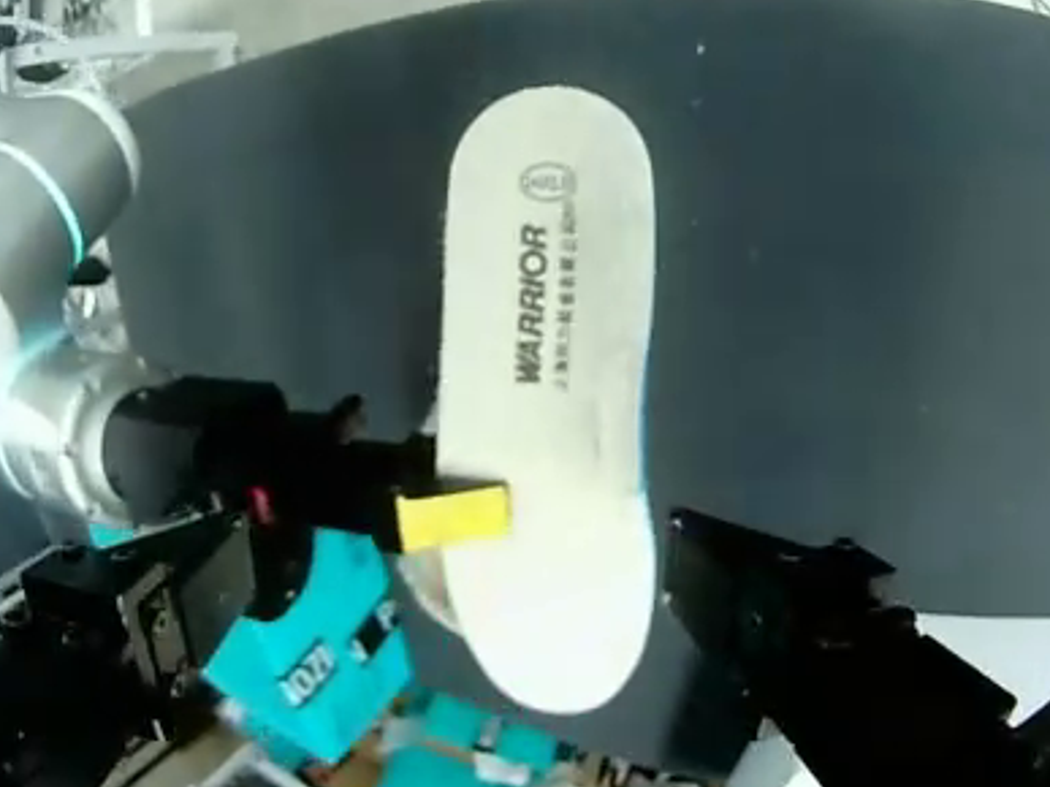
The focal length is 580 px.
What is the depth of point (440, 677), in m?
0.56
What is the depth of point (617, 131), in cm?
16.0
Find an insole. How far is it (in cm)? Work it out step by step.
Pixel: (552, 362)
Endpoints: (437, 401), (641, 399)
Size in the image = sqrt((641 - 437)**2 + (401 - 399)**2) = 204 px
True size ~ 6.9 cm
Depth = focal length * true size / size in the image = 580 * 6.9 / 204 = 19.6 cm
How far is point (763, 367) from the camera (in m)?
0.28
